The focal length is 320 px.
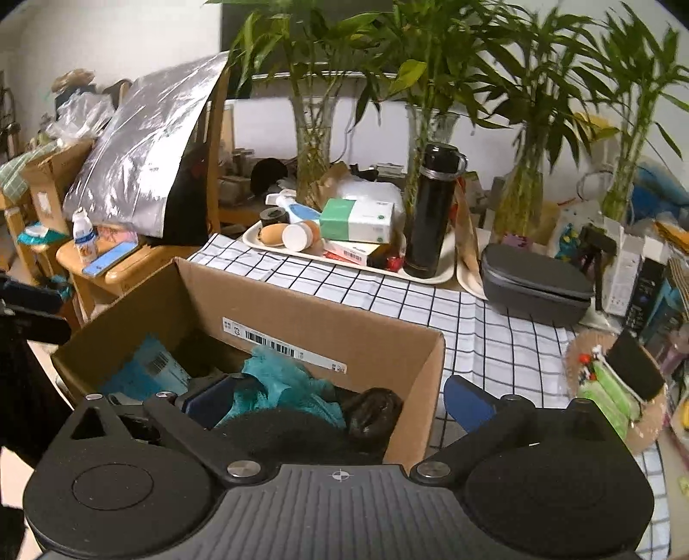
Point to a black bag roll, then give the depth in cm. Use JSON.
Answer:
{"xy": [372, 416], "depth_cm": 24.1}

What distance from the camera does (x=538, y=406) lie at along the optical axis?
13.87 inches

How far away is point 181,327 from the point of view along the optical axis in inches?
12.08

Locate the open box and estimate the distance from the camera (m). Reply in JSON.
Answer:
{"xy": [302, 310], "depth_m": 0.255}

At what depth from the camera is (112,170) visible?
681mm

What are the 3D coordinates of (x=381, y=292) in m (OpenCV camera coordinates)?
(0.071, -0.012, 0.541)

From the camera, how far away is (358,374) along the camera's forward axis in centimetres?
26.0

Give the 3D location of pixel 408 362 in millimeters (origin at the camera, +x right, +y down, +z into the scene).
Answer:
(52, 47, 238)

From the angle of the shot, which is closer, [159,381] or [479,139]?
[159,381]

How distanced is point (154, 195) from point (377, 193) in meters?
0.53

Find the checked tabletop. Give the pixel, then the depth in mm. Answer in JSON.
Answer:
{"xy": [495, 340], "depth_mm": 448}

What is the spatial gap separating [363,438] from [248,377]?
9.9 centimetres

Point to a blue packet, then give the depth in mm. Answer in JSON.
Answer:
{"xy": [147, 371], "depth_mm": 257}

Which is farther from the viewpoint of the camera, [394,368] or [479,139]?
[479,139]

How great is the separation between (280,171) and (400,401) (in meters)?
1.00

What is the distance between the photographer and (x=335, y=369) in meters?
0.27

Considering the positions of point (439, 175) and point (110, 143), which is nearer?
point (439, 175)

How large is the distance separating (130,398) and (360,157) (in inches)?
45.86

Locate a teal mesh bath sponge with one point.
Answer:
(284, 384)

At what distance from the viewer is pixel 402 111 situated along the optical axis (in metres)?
1.01

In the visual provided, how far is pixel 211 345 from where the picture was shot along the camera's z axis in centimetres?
33.1

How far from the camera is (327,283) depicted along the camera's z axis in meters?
0.55
